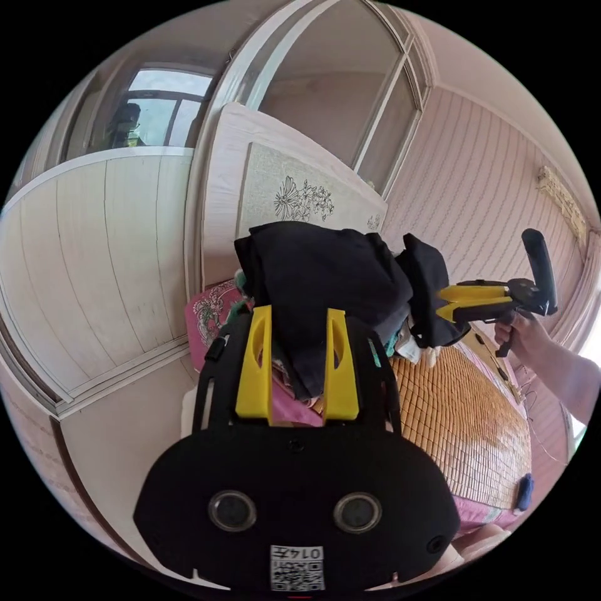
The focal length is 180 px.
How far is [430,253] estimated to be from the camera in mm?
416

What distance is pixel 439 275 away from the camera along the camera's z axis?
1.373 feet

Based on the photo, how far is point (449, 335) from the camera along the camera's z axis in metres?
0.381

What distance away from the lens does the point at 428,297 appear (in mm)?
375
